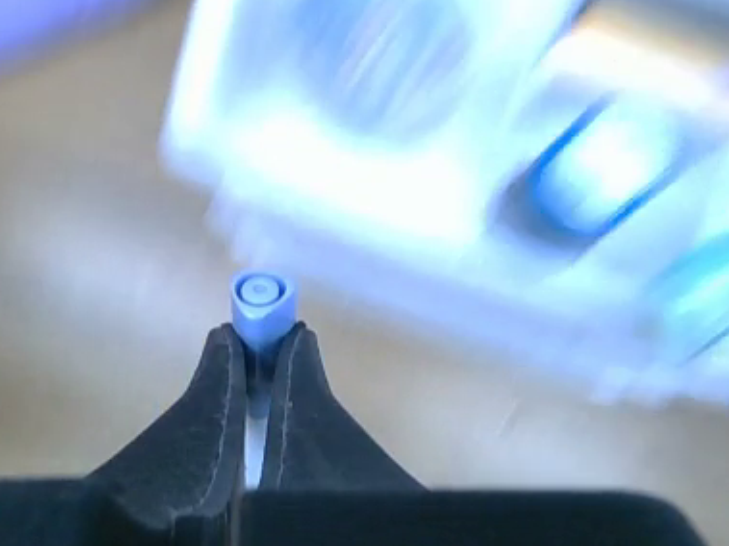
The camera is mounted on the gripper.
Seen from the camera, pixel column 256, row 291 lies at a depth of 13.2 centimetres.
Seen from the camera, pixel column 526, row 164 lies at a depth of 25.6 centimetres.
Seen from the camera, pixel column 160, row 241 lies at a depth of 47.0 centimetres.
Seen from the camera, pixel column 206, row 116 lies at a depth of 24.1 centimetres.
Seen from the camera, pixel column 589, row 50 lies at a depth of 26.2 centimetres.
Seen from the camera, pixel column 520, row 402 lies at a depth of 45.9 centimetres.
